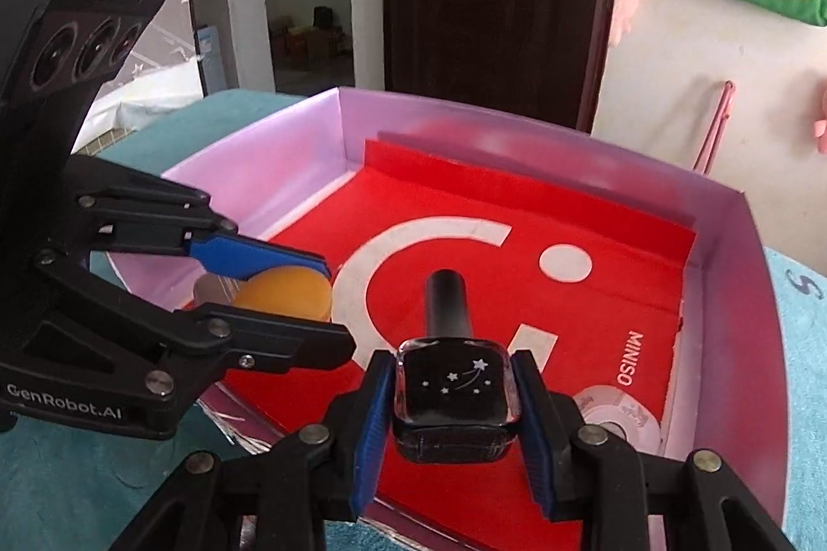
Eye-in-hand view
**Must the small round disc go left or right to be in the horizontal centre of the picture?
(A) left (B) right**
A

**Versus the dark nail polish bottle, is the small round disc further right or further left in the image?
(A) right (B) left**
A

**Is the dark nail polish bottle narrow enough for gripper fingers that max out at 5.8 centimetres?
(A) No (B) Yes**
B

